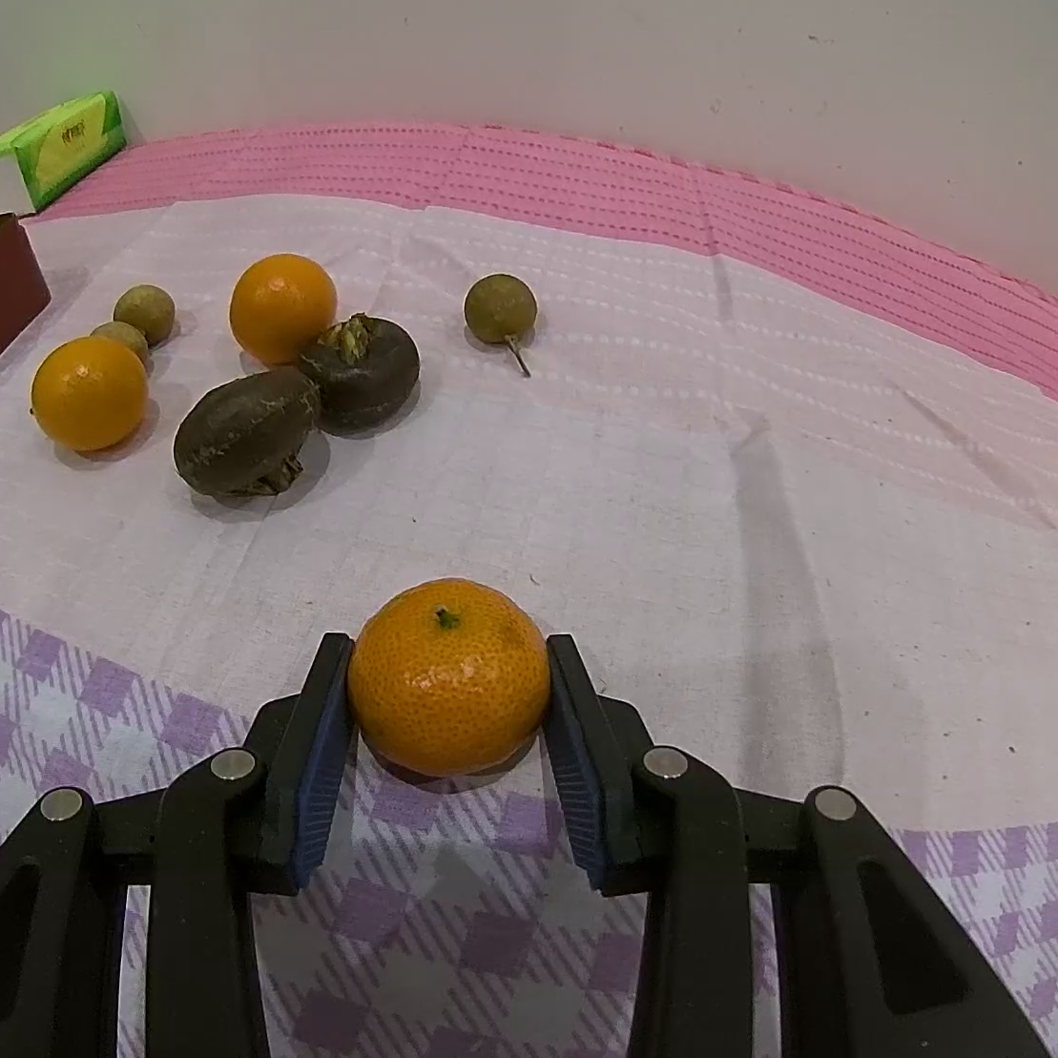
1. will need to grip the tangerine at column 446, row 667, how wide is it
1.5 inches
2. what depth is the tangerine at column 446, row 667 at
3.8 inches
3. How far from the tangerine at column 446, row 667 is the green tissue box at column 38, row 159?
18.0 inches
